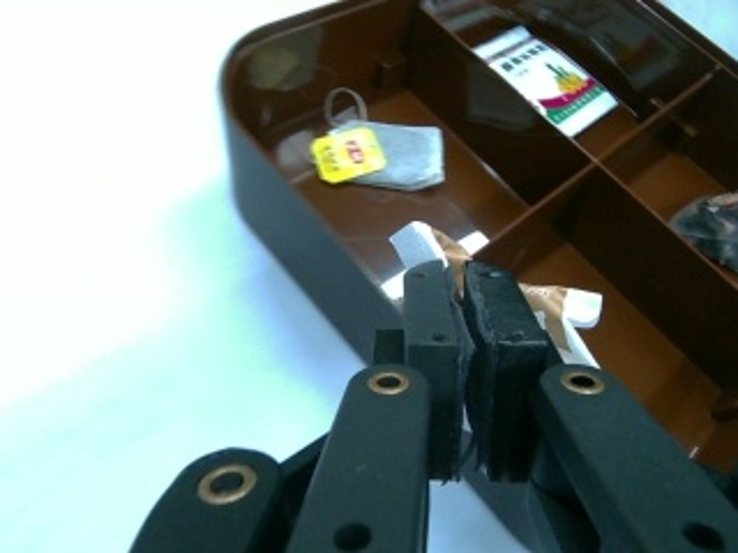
Input: Which is closer to the camera if you compare the surface at (365, 139) and the surface at (570, 54)?
Output: The surface at (365, 139), by the look of it.
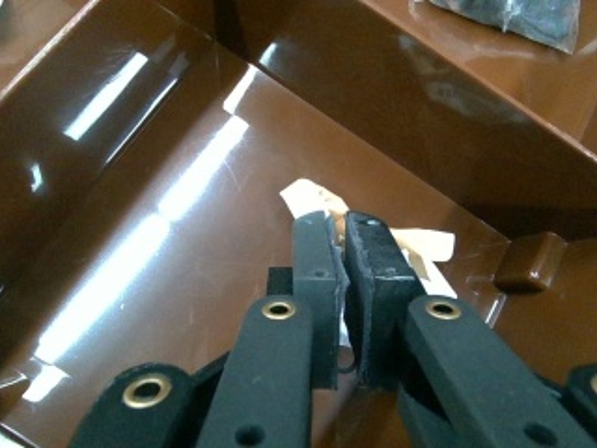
Input: Which is closer to the camera if you compare the surface at (234, 64) and the surface at (96, 83)?
Output: The surface at (96, 83), by the look of it.
